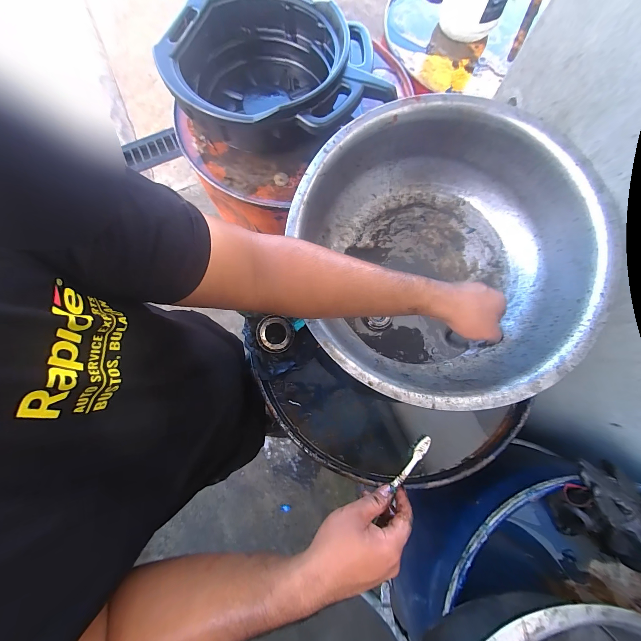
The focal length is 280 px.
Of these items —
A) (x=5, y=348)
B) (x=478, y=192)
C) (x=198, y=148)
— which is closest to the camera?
(x=5, y=348)

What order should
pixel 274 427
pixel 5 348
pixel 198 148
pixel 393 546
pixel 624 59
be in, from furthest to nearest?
pixel 274 427 → pixel 198 148 → pixel 624 59 → pixel 393 546 → pixel 5 348

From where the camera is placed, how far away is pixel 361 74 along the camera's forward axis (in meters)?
0.561

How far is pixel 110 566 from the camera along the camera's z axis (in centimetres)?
21.6

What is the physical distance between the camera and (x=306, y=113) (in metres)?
0.534

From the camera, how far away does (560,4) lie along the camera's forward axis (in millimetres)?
408

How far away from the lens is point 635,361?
52.1 centimetres

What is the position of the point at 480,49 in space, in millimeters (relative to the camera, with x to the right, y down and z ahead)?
(464, -783, 799)

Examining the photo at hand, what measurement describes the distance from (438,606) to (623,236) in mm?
660

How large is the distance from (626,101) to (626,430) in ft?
2.034

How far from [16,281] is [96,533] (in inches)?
7.17

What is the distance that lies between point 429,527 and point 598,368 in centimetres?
49.0

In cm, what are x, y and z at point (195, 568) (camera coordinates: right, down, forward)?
(-14.0, 27.7, 30.8)

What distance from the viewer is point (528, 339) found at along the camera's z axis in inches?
19.21

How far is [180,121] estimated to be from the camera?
0.649 m

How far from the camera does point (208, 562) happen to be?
12.33 inches

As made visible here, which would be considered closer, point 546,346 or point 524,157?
point 546,346

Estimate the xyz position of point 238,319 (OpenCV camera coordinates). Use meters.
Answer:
(-0.426, -0.005, 1.427)

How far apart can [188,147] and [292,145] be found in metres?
0.252

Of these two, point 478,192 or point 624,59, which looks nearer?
point 624,59

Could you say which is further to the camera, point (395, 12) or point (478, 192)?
point (395, 12)

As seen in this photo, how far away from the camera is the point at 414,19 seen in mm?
822

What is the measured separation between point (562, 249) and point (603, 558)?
0.538 meters
